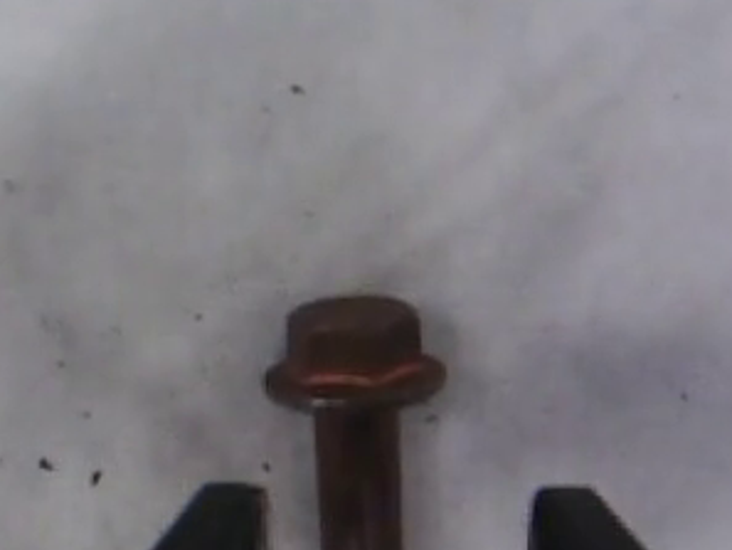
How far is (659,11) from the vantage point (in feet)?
0.472

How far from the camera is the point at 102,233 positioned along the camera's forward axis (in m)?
0.134

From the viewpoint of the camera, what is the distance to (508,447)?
14.8 centimetres

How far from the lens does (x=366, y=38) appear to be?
13.7 cm

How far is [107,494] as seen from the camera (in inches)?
5.46

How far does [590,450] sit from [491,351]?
0.059 ft

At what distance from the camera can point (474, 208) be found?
14.3cm

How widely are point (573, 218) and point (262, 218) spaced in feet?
0.123

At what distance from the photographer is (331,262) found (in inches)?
5.52

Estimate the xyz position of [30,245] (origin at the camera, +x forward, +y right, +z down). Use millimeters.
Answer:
(133, -36, -3)

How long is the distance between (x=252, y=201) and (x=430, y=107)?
0.023 meters

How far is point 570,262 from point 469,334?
15 millimetres

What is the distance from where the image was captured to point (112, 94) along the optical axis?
0.133m

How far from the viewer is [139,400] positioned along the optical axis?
0.453ft

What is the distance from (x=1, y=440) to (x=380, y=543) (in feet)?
0.142

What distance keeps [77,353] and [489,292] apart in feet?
0.157

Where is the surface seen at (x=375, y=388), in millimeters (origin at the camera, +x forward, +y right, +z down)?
(129, 1, 12)

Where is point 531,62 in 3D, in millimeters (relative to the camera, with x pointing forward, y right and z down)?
(142, 19, -25)
